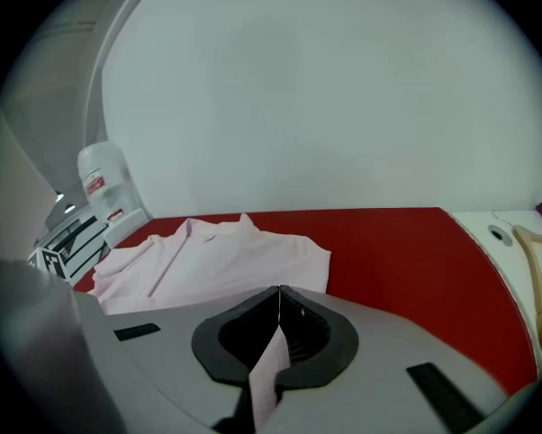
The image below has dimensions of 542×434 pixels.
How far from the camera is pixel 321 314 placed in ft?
0.206

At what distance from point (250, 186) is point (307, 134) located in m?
0.181

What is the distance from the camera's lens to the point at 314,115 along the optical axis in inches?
8.38

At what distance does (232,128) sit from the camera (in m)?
0.281

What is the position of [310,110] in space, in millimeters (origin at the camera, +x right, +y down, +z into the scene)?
(70, -200, 210)

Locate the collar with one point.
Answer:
[203, 230]

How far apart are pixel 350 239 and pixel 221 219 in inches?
13.36

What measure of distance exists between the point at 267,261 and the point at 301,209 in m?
0.175

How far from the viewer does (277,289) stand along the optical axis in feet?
0.320

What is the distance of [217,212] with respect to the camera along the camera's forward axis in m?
0.436

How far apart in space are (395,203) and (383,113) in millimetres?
183

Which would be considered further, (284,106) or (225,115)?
(225,115)

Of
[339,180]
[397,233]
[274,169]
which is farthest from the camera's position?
[274,169]

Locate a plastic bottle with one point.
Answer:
(106,182)

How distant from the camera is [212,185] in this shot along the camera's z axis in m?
0.387

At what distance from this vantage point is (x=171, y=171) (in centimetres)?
42.9

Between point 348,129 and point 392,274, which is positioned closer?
point 392,274

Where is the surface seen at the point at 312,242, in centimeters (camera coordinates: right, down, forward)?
(6.0, 3.7, 18.9)

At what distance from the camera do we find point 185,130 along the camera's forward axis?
325 mm
